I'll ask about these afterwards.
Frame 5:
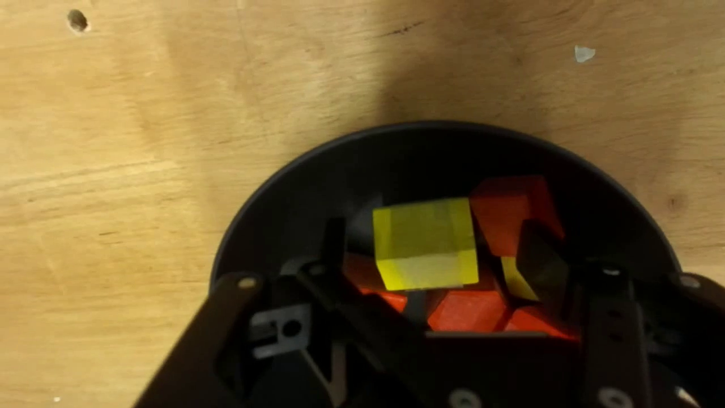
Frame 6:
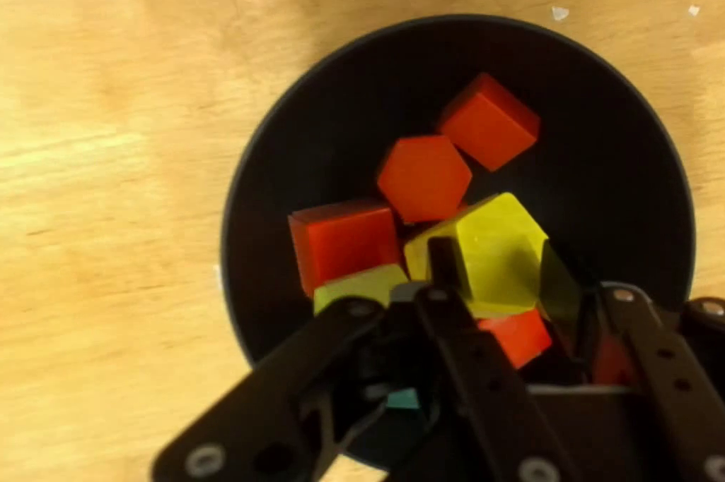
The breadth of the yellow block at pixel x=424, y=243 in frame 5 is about thirty-seven millimetres.
